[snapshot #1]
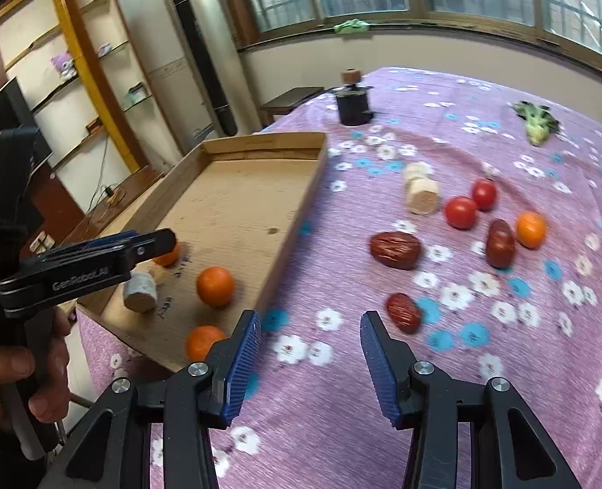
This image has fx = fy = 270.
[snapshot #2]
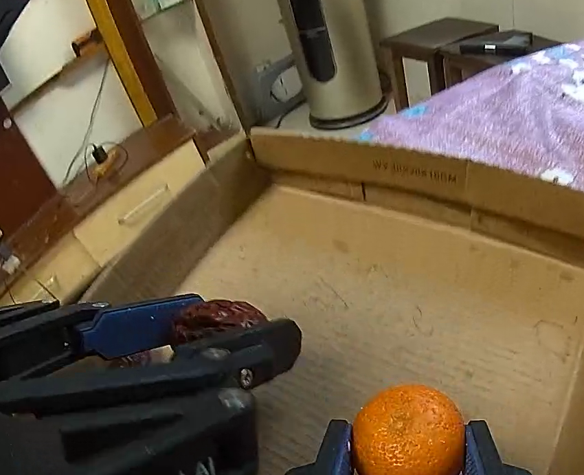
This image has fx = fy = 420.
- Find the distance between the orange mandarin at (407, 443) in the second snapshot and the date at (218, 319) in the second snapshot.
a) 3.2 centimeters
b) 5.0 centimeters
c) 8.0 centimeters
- c
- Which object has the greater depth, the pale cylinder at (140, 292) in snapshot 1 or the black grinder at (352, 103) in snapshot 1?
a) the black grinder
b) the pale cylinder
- a
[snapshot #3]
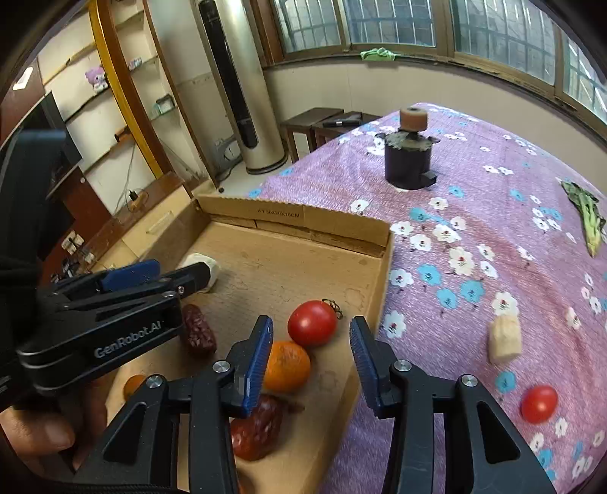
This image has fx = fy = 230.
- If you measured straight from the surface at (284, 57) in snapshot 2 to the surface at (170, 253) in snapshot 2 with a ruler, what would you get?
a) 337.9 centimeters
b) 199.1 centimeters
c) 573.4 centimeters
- b
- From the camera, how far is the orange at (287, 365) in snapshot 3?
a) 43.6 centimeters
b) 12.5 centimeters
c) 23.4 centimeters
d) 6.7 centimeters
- b
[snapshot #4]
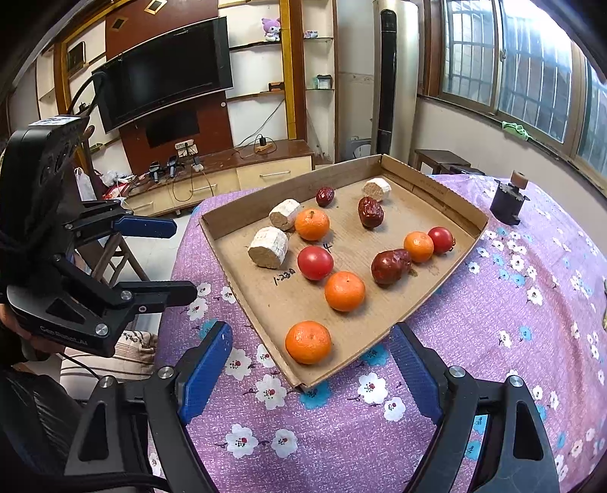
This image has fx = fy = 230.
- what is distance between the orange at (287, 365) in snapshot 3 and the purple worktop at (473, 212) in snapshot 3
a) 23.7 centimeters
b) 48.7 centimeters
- a
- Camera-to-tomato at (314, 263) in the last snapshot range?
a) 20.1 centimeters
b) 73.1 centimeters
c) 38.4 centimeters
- a
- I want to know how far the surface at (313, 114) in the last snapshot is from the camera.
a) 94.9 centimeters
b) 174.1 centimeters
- b
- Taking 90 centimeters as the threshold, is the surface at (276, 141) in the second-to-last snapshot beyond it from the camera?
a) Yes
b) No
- a
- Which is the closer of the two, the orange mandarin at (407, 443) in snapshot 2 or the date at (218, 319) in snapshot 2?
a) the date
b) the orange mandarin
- b
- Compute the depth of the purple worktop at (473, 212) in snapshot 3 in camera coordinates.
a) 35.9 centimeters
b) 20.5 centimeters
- b
